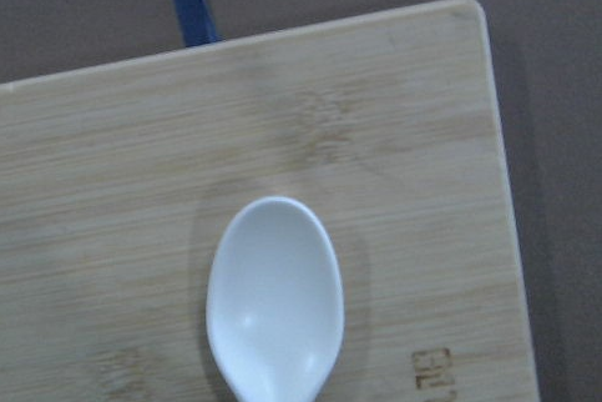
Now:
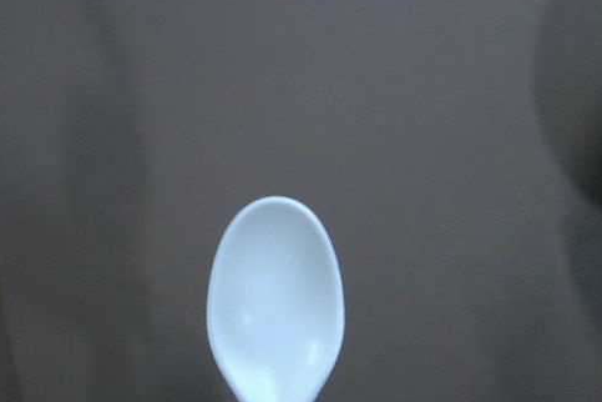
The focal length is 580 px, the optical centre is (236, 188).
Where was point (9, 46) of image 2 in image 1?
out of view
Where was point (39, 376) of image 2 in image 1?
[586, 277]
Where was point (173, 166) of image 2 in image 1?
out of view
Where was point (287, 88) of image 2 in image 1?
out of view
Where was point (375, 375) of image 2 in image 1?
out of view
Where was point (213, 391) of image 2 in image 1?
out of view
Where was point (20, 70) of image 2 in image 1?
out of view
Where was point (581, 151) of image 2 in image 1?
out of view
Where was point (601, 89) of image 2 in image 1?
out of view
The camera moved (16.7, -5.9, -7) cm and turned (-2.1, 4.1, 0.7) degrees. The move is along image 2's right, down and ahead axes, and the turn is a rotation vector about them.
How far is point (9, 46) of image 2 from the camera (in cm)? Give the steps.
Match in image 1: out of view, so can't triangulate
Estimated depth ≈ 22.5 cm
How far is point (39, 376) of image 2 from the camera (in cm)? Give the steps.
Match in image 1: (586, 277)
Lens distortion: small
With the camera's turn undone = (586, 277) rotated by (2.1, -4.1, -0.7) degrees = (531, 248)
Shift in x = 531 - 39 = 492 px
Pixels from centre = 531 - 236 = 295 px
Depth = (focal length * move right - pixels from centre * move ahead) / shift = (580 * 16.7 - 295 * (-7)) / 492 = (9686 - (-2065)) / 492 = 11751 / 492 = 23.9 cm
